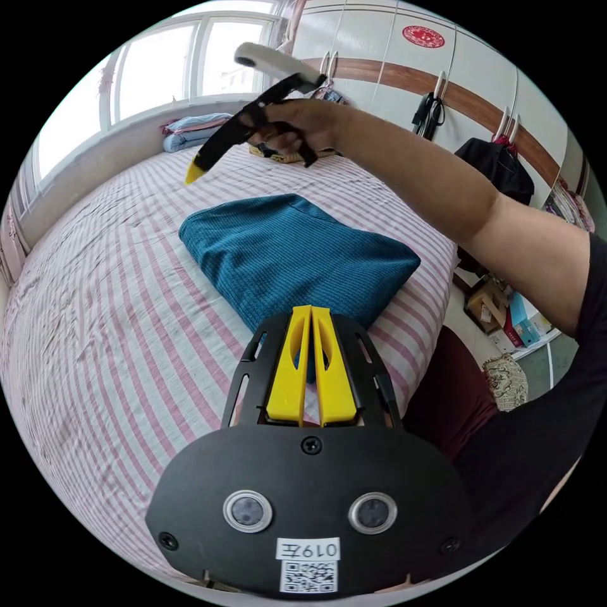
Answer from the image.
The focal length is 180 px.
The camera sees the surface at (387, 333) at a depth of 9.5 in.
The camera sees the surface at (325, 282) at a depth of 9.3 in.
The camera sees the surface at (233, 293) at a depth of 8.8 in.
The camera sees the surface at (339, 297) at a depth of 8.6 in.
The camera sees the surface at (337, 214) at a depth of 16.1 in.
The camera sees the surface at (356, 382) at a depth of 2.8 in.
